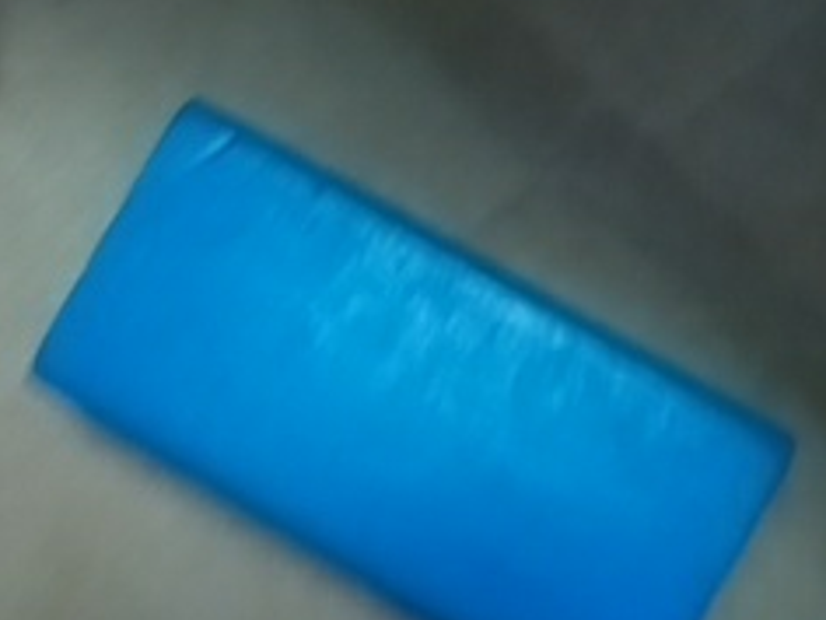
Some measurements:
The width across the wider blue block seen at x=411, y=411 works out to 1.1 in.
